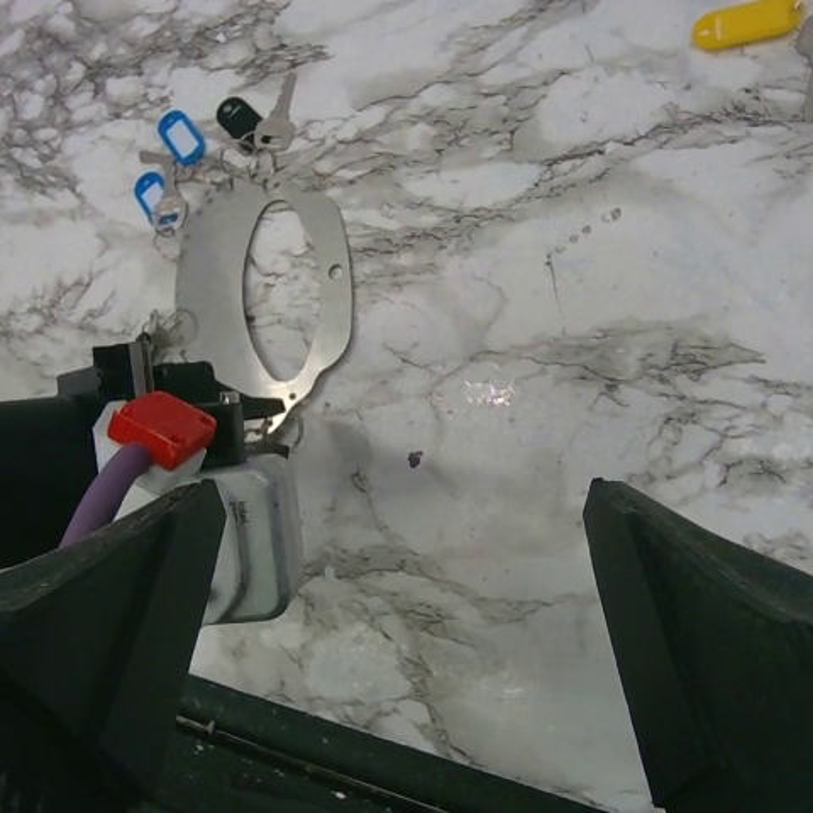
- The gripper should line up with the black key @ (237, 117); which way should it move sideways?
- Left.
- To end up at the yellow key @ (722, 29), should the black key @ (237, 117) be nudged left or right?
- Right.
